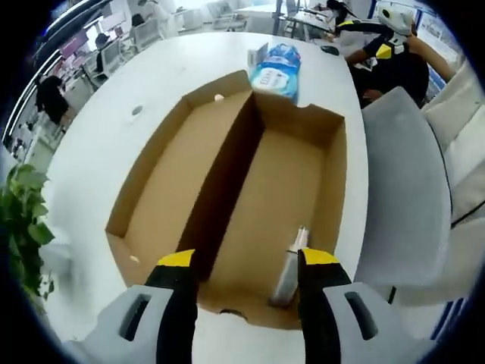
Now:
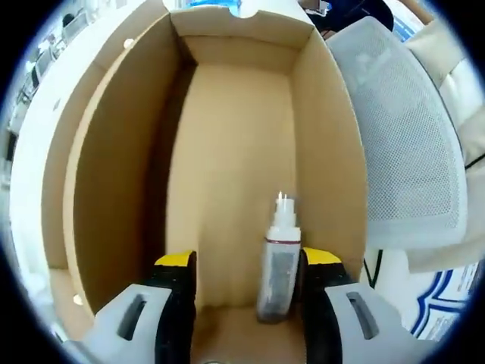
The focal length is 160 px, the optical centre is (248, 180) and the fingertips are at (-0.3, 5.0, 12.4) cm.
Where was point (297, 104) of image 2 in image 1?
[324, 172]
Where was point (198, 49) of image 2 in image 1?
[267, 118]
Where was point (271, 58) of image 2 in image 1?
[314, 135]
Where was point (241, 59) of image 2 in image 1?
[295, 132]
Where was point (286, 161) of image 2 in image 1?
[309, 207]
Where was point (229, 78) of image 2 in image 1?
[285, 144]
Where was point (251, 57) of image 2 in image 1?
[301, 132]
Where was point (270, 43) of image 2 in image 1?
[314, 125]
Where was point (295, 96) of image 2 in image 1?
[324, 166]
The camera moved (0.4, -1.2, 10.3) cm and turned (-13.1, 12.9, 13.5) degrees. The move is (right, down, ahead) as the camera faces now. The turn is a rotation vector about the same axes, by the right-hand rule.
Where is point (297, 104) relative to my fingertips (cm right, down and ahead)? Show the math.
In image 1: (324, 172)
Lens distortion: too large to triangulate
Estimated depth ≈ 15.9 cm
Right of the camera ≈ 5.5 cm
Down from the camera ≈ -8.5 cm
Offset = (right, down, depth) - fingertips = (5.5, -8.5, 15.9) - (-0.3, 5.0, 12.4) = (5.8, -13.5, 3.5) cm
If I closed now, would that point be between the fingertips? no
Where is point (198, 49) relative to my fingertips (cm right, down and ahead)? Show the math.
In image 1: (267, 118)
Lens distortion: too large to triangulate
Estimated depth ≈ 13.6 cm
Right of the camera ≈ -6.0 cm
Down from the camera ≈ -15.6 cm
Offset = (right, down, depth) - fingertips = (-6.0, -15.6, 13.6) - (-0.3, 5.0, 12.4) = (-5.7, -20.6, 1.2) cm
If I closed now, would that point be between the fingertips? no
